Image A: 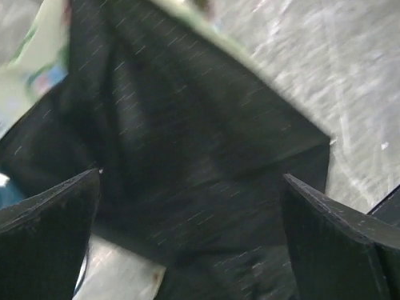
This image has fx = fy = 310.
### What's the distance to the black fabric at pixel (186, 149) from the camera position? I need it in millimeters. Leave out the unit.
268

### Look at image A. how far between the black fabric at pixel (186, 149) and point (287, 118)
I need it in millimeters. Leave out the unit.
118

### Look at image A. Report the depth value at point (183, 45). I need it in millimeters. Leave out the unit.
252

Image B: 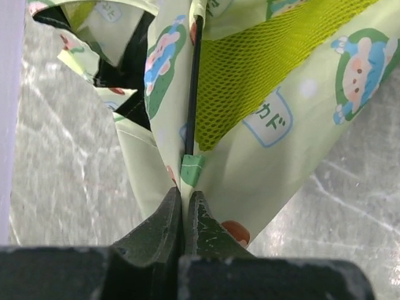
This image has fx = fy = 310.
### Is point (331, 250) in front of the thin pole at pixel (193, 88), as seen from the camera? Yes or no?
no

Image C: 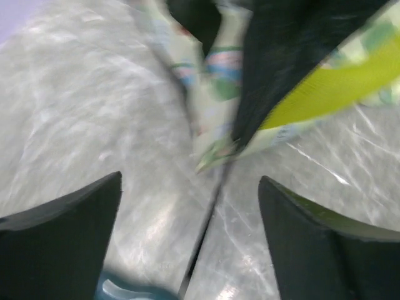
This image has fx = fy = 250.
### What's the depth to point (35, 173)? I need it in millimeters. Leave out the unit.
369

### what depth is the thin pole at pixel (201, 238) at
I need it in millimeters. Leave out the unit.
350

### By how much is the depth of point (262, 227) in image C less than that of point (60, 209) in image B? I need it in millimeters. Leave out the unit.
127

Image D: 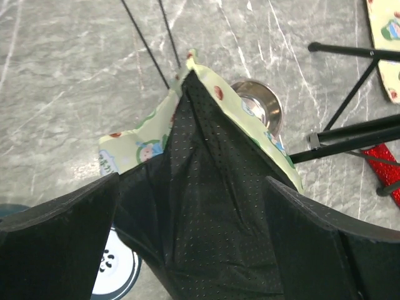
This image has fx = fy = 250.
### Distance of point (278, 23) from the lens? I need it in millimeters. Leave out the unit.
469

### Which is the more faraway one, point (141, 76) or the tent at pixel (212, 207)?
point (141, 76)

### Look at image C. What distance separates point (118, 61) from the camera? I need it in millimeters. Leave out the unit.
414

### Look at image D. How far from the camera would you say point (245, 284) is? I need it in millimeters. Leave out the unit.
270

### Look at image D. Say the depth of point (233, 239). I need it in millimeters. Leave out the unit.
272

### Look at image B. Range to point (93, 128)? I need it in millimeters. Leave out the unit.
448

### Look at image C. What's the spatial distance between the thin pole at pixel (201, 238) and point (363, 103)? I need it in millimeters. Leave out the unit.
339

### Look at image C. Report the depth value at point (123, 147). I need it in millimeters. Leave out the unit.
379

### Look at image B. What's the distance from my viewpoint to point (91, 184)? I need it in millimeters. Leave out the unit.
453

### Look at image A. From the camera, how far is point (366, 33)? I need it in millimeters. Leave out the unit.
504

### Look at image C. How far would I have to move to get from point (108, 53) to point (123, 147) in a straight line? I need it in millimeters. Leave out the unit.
172

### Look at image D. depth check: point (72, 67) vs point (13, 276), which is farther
point (72, 67)

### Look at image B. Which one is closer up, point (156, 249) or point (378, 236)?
point (156, 249)

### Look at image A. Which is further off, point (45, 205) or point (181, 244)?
point (181, 244)

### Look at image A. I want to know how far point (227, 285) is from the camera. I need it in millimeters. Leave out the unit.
276

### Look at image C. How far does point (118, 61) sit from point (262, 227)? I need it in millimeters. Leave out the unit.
355

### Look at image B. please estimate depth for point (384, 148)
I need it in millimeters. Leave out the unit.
303

